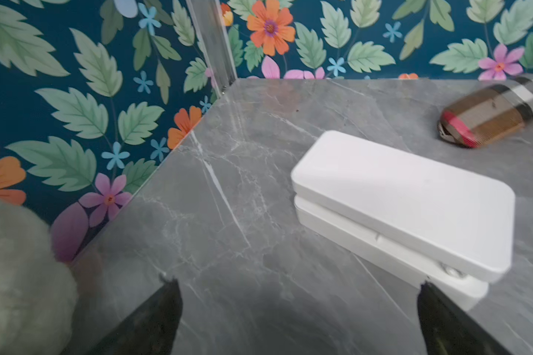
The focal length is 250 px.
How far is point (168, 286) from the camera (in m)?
0.089
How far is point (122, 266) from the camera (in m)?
0.211
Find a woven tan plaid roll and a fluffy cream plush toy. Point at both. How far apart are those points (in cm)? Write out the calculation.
Woven tan plaid roll: at (493, 111), depth ≈ 26.3 cm
Fluffy cream plush toy: at (16, 289), depth ≈ 12.2 cm
Gap in the image plane ≈ 36.0 cm
Depth gap = 26.3 - 12.2 = 14.1 cm
Distance = √(gap in the image plane² + depth gap²) = √(36.0² + 14.1²) = 38.7 cm
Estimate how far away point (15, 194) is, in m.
0.227
